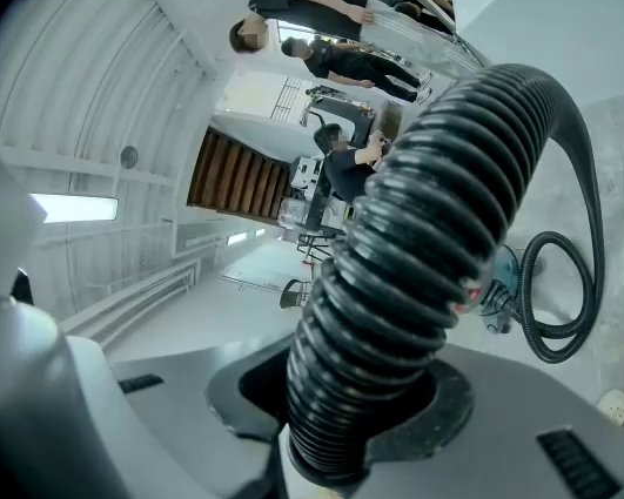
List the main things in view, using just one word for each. Hose, people, stairs, lights
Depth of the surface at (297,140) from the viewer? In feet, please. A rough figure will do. 8 ft
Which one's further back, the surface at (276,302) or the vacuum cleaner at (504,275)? The surface at (276,302)
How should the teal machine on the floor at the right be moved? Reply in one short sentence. Move it slowly so that whatever is attached to it doesn't get tugged or kinked.
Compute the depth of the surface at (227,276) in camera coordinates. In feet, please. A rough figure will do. 12 ft
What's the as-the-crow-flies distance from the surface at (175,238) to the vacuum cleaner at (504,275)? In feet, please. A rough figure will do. 10 ft
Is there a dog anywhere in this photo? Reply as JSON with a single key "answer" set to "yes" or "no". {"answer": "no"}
